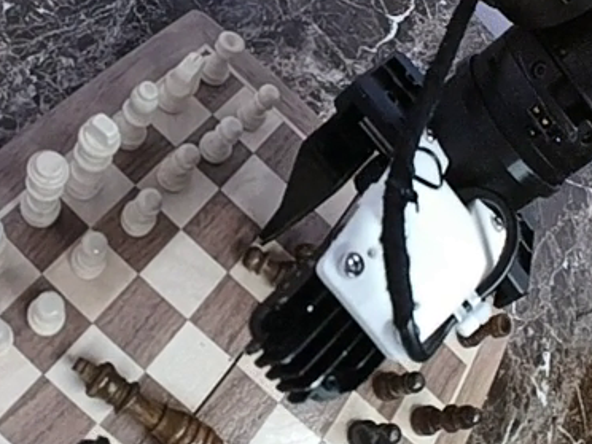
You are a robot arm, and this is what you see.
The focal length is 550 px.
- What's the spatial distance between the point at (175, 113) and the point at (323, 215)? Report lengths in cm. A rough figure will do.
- 9 centimeters
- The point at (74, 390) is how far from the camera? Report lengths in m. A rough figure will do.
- 0.20 meters
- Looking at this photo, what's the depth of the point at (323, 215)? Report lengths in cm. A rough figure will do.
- 29 centimeters
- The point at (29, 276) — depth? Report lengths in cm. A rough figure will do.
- 21 centimeters
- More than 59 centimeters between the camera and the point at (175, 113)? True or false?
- False
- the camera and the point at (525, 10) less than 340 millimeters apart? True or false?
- True
